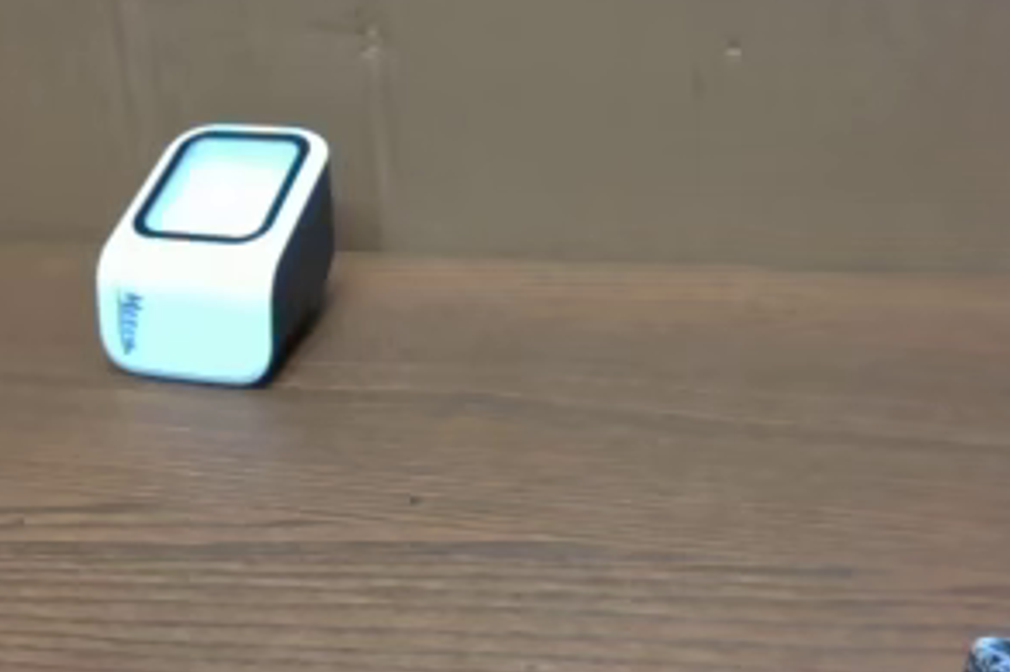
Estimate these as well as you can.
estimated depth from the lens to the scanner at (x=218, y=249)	0.516 m.
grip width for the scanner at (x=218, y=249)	0.113 m.
